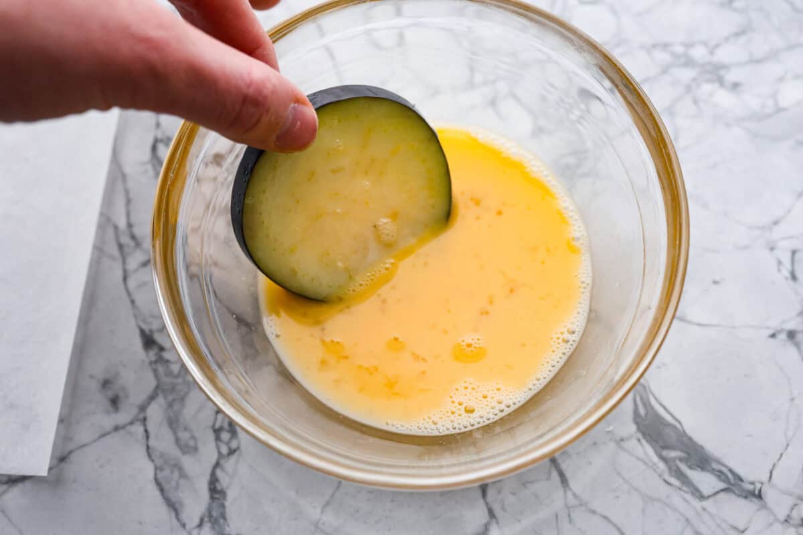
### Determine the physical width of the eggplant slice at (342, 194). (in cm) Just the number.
7.6

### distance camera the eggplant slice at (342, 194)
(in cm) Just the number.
39.0

